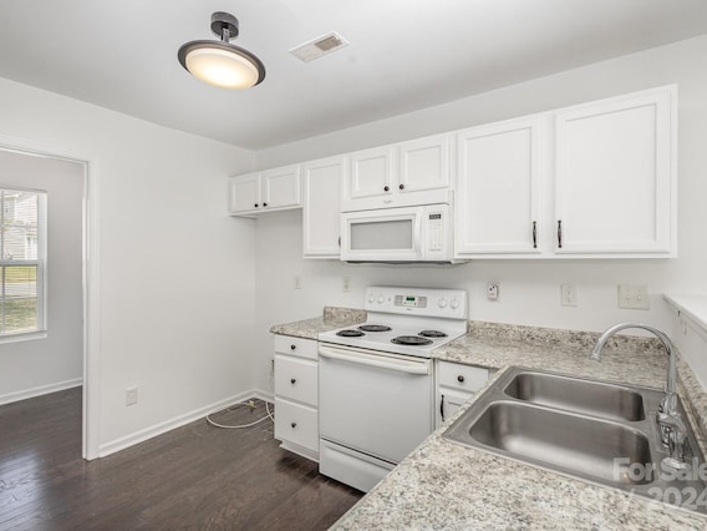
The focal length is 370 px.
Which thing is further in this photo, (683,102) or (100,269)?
(100,269)

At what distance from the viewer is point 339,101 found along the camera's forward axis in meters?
2.48

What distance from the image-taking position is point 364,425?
2.14 meters

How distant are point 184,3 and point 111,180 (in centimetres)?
157

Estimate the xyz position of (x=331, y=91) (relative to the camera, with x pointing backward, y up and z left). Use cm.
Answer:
(-233, 109, 14)

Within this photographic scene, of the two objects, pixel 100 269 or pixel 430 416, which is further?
pixel 100 269

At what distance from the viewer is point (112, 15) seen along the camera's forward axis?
5.14ft

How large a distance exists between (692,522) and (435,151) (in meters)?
1.90

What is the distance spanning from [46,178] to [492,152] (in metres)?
4.22

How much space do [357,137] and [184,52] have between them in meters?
1.67

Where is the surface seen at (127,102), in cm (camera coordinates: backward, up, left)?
(-245, 109, 152)

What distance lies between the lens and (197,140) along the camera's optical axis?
10.3ft

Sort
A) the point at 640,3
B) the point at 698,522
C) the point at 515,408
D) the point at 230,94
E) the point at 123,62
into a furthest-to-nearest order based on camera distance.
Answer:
the point at 230,94 > the point at 123,62 > the point at 640,3 > the point at 515,408 > the point at 698,522

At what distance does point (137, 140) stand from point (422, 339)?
2.50 meters

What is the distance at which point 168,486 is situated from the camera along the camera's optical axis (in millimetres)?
2196

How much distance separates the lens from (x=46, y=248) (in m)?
3.74

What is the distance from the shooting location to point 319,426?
7.80 ft

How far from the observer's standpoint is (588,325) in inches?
80.9

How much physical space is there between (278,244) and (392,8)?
2.27 m

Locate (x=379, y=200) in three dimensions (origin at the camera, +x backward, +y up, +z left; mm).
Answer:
(-2379, 416, -160)

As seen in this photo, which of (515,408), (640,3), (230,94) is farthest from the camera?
(230,94)

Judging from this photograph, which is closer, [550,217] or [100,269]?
[550,217]

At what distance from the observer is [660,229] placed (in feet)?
5.40
